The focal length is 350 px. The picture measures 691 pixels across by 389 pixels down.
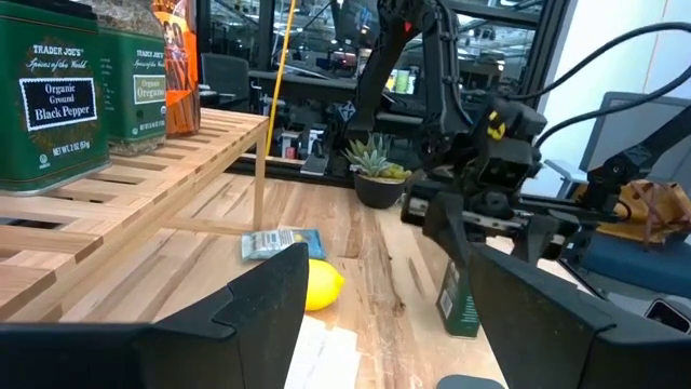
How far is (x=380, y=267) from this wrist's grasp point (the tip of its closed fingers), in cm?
40.3

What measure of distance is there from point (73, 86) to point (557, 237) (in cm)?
41.9

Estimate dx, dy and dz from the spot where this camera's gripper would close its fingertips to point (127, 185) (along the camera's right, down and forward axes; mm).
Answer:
(-129, -26, 77)

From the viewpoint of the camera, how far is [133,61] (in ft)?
0.699

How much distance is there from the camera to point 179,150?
26.1cm

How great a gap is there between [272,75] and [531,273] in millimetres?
1219

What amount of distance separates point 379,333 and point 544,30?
69.1 cm

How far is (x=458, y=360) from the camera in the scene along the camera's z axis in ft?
1.183

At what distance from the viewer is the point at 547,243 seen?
36.2cm

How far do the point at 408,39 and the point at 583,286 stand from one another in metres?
0.469

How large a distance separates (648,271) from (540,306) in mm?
1784

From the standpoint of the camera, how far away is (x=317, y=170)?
0.821 meters

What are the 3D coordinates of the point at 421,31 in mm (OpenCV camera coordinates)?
(110, -252, 524)

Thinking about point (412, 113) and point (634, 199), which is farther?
point (634, 199)

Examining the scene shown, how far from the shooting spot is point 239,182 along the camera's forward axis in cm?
75.3

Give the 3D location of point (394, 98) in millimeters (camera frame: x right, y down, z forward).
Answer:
(160, -349, 1220)

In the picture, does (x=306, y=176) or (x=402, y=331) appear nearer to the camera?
(x=402, y=331)

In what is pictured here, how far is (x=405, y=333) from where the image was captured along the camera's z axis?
15.17 inches

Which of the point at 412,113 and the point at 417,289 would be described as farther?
the point at 412,113

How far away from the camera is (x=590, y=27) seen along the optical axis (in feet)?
7.702

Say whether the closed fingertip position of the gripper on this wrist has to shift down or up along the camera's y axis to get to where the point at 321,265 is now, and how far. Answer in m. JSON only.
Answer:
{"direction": "down", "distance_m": 0.055}

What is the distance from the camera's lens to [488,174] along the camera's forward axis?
1.188ft

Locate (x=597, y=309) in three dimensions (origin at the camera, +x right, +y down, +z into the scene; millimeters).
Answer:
(46, 20, 64)

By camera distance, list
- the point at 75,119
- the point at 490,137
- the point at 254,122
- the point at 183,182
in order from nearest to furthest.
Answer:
1. the point at 75,119
2. the point at 183,182
3. the point at 490,137
4. the point at 254,122

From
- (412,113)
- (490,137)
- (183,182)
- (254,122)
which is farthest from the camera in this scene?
(412,113)

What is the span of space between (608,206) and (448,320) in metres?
0.685

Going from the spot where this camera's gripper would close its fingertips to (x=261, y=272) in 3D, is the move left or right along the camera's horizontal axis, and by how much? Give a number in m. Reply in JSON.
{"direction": "left", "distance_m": 0.030}
